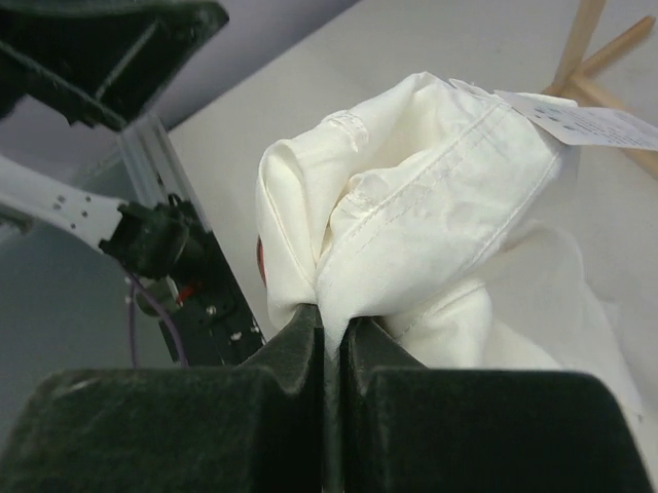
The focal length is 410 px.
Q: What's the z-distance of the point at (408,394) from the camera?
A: 32 millimetres.
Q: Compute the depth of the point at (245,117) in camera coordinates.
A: 652 millimetres.
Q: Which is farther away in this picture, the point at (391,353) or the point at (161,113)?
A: The point at (161,113).
